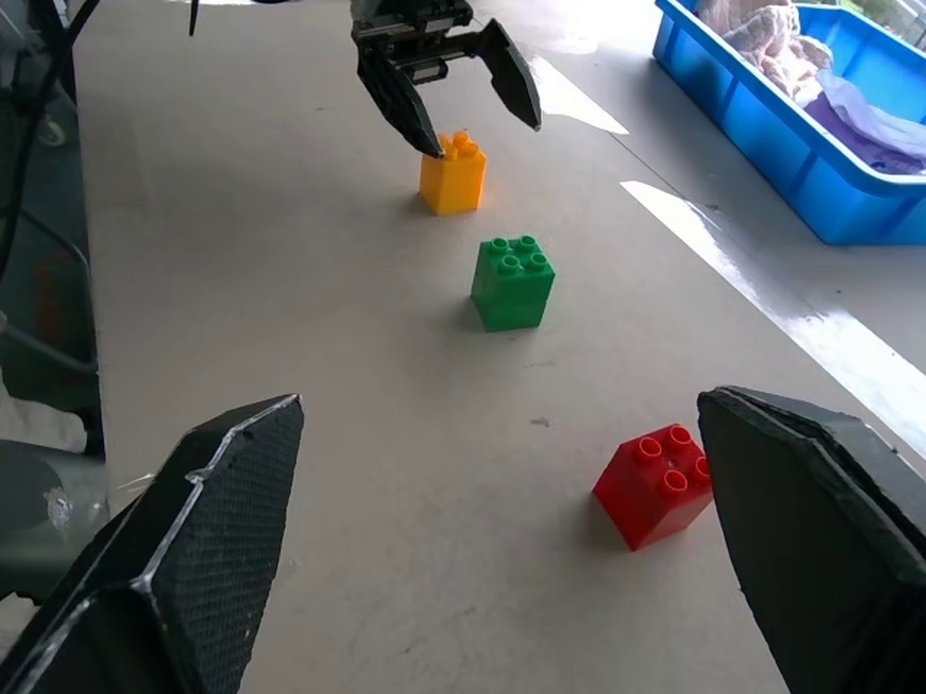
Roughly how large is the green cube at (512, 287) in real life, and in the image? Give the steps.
Actual size: about 4.7 cm
Endpoints: (508, 239), (517, 328)
Size in the image = sqrt((517 - 508)^2 + (328 - 239)^2) = 89 px
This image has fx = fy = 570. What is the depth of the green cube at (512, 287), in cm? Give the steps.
Depth = focal length * actual size / size in the image = 570 * 4.7 / 89 = 30.1 cm
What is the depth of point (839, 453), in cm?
7.0
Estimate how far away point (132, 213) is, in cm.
32.9
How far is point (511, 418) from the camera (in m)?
0.263
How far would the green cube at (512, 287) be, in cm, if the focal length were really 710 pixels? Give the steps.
Depth = focal length * actual size / size in the image = 710 * 4.7 / 89 = 37.5 cm
